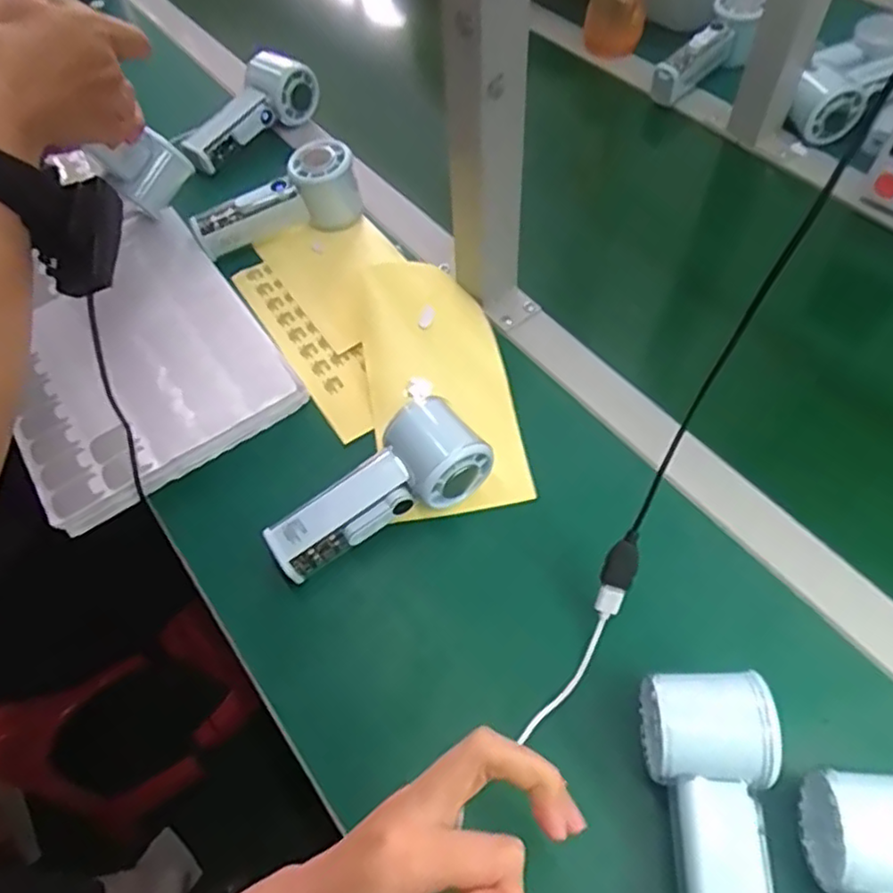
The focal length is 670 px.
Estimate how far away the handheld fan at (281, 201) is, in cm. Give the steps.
Opposite edges: (188, 223), (357, 181)
Actual size ≈ 15.5 cm
Size in the image = √((357 - 188)² + (223 - 181)²) = 174 px
Depth = focal length · actual size / size in the image = 670 · 15.5 / 174 = 59.7 cm
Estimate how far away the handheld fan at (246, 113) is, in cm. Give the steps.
Opposite edges: (304, 63), (199, 171)
Actual size ≈ 15.1 cm
Size in the image = √((304 - 199)² + (171 - 63)²) = 151 px
Depth = focal length · actual size / size in the image = 670 · 15.1 / 151 = 67.0 cm
